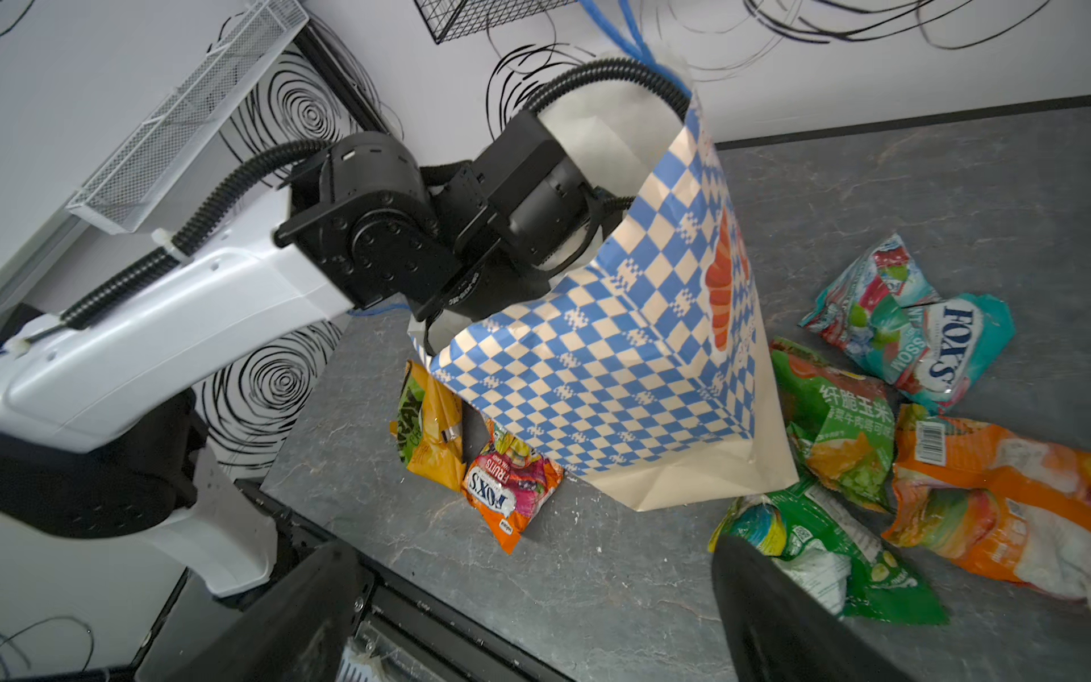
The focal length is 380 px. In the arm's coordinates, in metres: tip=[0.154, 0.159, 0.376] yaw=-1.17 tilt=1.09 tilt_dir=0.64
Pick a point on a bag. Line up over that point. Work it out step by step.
Bag: at (623, 370)
Spot straight below the gripper: (682, 586)
Offset right in the image ≈ 0.018 m, after correcting for the viewing angle (in raw pixels, the point is left of the landing spot)
Offset up in the image ≈ 0.078 m
Image right, in the arm's axes = (cos(yaw), sin(yaw)) = (cos(-1.17), sin(-1.17)) = (0.390, -0.921)
Image up, in the arm's axes = (-sin(yaw), cos(yaw)) = (0.921, 0.390)
Move = offset right × image right + offset up × image up = 0.018 × (0.390, -0.921) + 0.078 × (0.921, 0.390) = (0.079, 0.014) m
Target = tip + move = (0.154, 0.159) + (0.079, 0.014) = (0.233, 0.173) m
Length of the move = √(0.079² + 0.014²) = 0.080 m
Lined up to begin with (within 0.02 m)? 0.080 ≥ 0.02, so no
